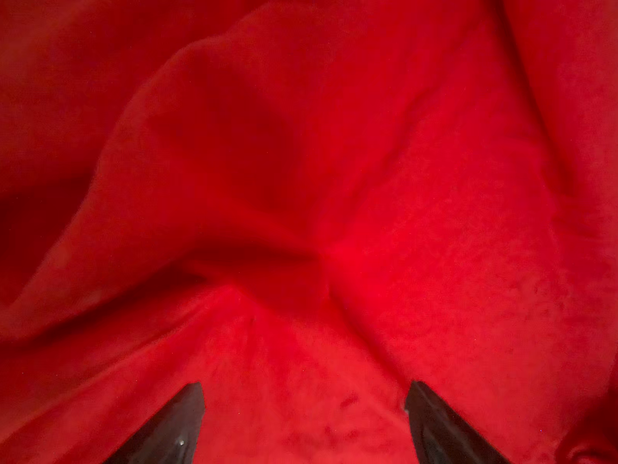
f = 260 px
- I want to know how far the spot at x=167, y=26 is from the camera. Use mm.
- It's roughly 108 mm from the lens.
- How far into the scene is the spot at x=403, y=384, counting from the camera? Use mm.
- Maybe 164 mm.
- Which is nearer to us in this shot, the spot at x=284, y=333 or the spot at x=172, y=38?
- The nearer one is the spot at x=172, y=38.
- How much distance separates the camera from the spot at x=417, y=401? Use mm.
- Its depth is about 83 mm.
- Report the depth value at the spot at x=392, y=389. Use mm.
- 158 mm, roughly.
- Estimate how far from the lens the spot at x=352, y=450 is. Use mm.
- That's 163 mm.
